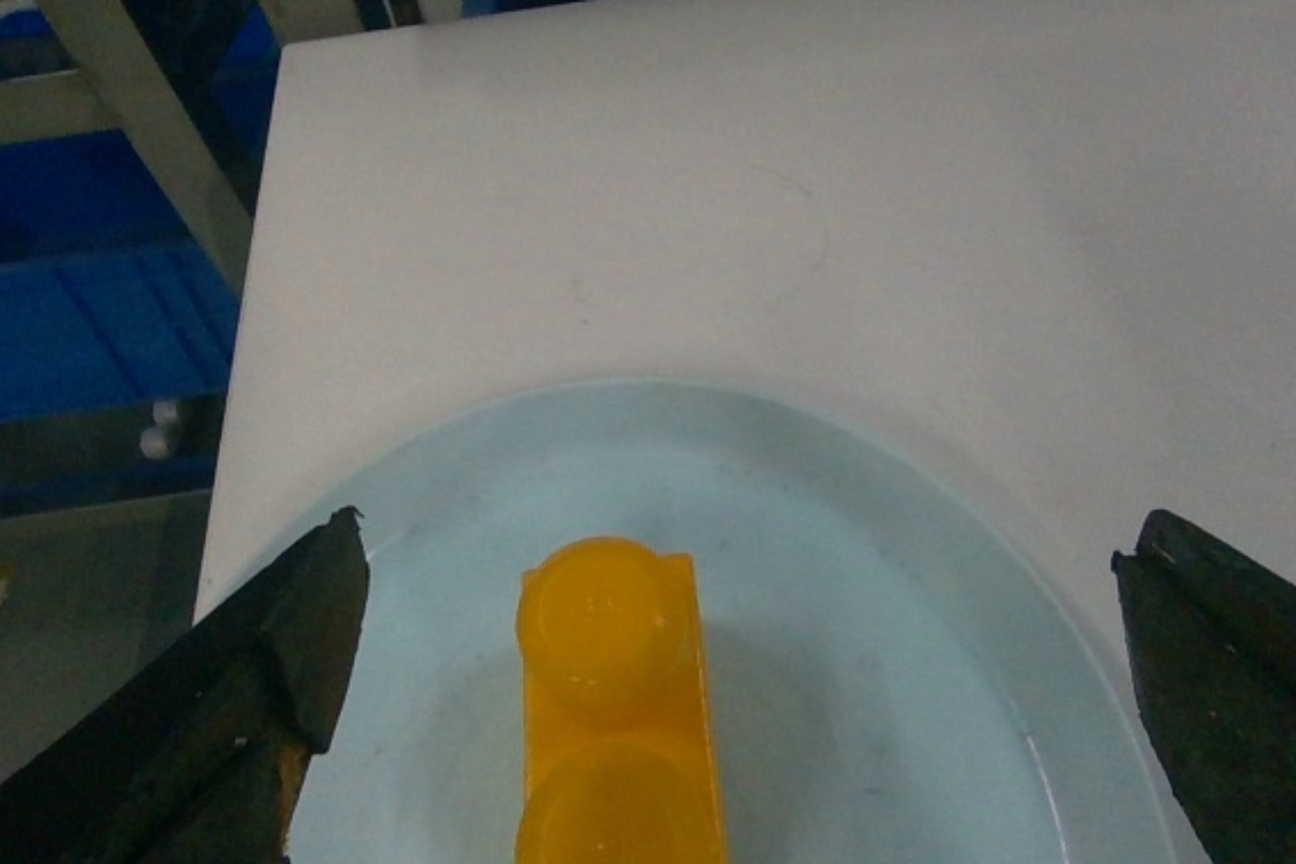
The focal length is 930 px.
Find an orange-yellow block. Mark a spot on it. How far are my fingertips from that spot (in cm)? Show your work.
Where the fingertips would meet: pixel (735, 560), depth ≈ 10.0 cm
Orange-yellow block: pixel (618, 721), depth ≈ 13.8 cm
Forward = object depth - fingertip depth = 13.8 - 10.0 = 3.8 cm
Right of the fingertips ≈ -1.4 cm
Down from the fingertips ≈ 3.3 cm
Total distance = √(forward² + right² + down²) = √(3.8² + (-1.4)² + 3.3²) = 5.2 cm
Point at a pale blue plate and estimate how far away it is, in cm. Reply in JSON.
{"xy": [913, 700], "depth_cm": 18.3}
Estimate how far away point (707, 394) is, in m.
0.213
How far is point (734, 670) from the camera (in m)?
0.189
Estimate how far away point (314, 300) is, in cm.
26.6
